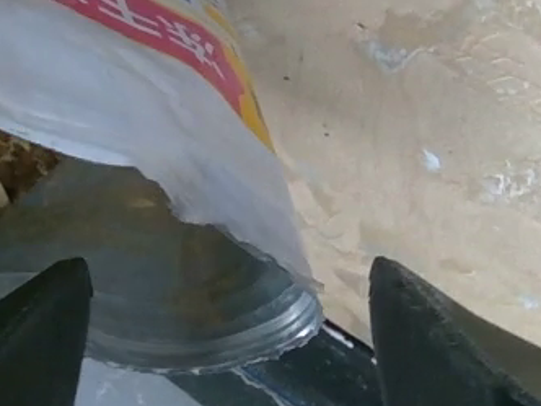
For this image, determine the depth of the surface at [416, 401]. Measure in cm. It's 11.4 centimeters away.
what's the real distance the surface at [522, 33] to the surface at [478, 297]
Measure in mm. They're about 115 millimeters apart.
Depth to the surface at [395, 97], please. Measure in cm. I'd say 28.9 centimeters.
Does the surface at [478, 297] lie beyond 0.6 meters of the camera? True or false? false
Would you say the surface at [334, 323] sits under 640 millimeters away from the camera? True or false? true
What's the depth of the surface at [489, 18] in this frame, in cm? That's 25.6 centimeters.
